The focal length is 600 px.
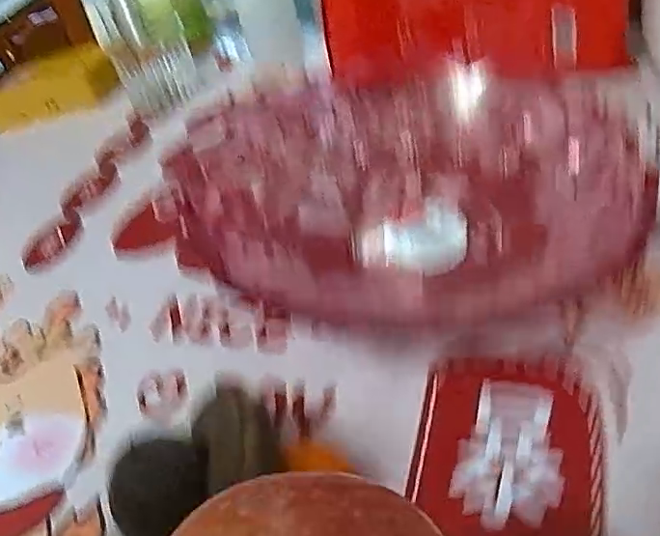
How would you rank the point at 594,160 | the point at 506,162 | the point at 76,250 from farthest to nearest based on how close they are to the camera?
the point at 76,250, the point at 506,162, the point at 594,160

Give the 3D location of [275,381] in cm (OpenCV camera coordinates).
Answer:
(-3.0, 6.2, 32.0)

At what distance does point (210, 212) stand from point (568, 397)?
22.3 cm

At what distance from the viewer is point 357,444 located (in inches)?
11.17

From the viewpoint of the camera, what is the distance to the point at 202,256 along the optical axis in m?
0.298

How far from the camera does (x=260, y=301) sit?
270 millimetres

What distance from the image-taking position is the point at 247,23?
23.90 inches

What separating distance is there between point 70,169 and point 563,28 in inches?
19.07

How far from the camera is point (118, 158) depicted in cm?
54.1

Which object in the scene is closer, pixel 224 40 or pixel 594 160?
pixel 594 160

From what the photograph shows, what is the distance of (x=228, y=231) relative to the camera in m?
0.340

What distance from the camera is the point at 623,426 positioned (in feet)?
0.875

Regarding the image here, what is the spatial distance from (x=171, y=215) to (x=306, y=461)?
0.270m

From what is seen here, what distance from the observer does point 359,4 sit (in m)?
0.491

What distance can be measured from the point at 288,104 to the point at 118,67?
0.254m

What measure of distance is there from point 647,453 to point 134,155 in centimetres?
48.8

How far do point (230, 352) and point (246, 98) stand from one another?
1.065 ft

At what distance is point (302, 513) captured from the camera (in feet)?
0.305

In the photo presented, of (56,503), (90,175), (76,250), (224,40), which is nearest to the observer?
(56,503)

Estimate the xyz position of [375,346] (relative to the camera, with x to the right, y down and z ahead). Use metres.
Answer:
(0.026, 0.043, 0.327)

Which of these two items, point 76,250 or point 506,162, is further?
point 76,250

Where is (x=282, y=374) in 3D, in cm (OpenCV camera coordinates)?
(-2.7, 5.9, 32.3)

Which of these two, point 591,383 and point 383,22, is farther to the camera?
point 383,22
